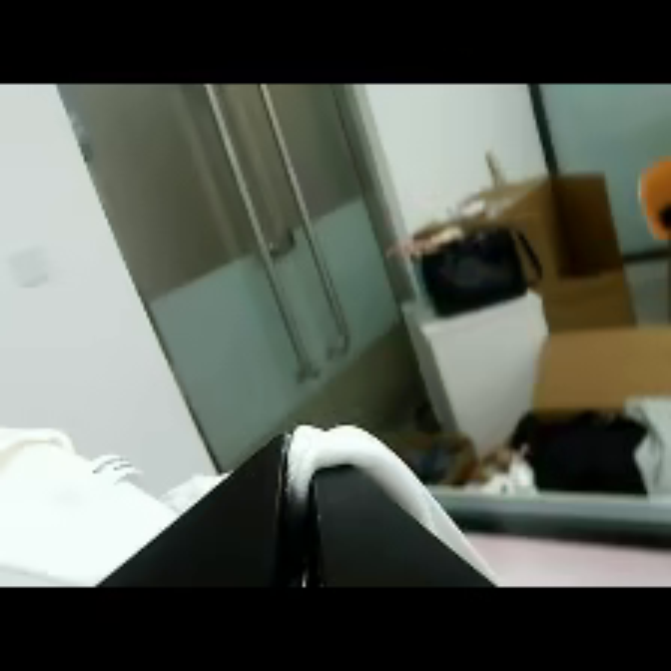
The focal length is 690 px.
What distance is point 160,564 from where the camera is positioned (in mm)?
124

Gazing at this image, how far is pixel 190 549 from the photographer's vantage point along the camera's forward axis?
5.02 inches
